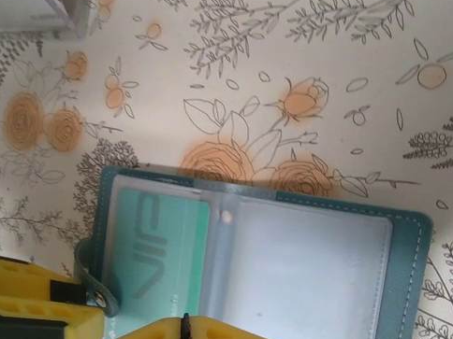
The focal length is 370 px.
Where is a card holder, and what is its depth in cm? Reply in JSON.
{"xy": [315, 275], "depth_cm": 14.8}
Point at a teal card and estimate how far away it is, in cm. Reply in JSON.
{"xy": [160, 230], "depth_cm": 18.1}
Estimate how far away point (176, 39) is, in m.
0.190
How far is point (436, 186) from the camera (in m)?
0.136
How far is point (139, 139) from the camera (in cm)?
20.1
